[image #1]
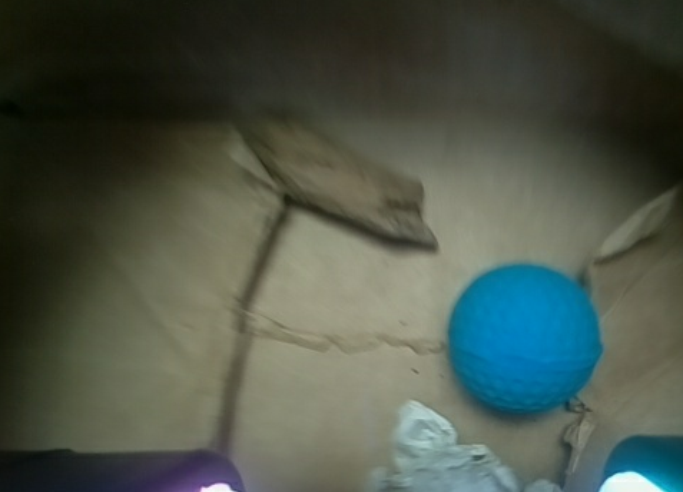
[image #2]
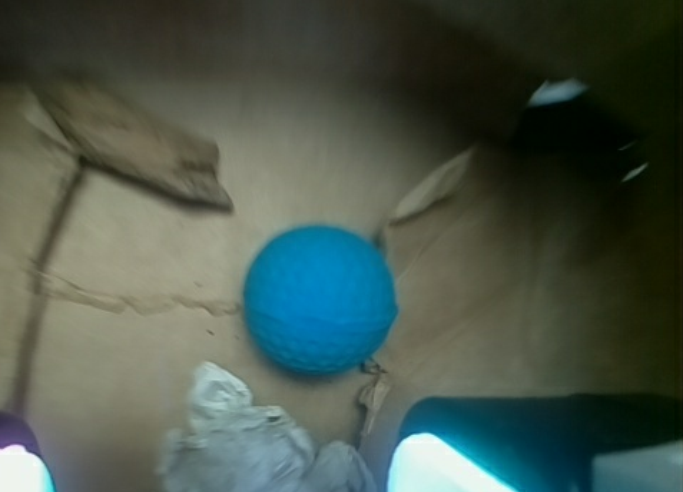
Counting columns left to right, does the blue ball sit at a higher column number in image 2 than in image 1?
no
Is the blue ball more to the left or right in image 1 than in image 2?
right
